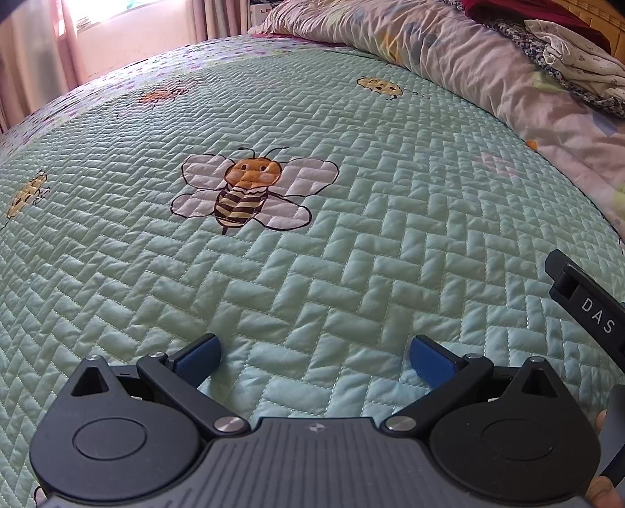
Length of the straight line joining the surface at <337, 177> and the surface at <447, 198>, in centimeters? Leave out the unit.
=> 9.2
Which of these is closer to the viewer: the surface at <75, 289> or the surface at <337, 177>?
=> surface at <75, 289>
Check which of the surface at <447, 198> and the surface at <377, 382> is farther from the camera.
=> surface at <447, 198>
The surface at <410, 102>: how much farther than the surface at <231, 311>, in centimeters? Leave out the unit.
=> 20.9
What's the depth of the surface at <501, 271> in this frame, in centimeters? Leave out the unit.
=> 17.0
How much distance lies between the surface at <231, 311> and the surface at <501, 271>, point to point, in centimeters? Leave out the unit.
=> 17.5
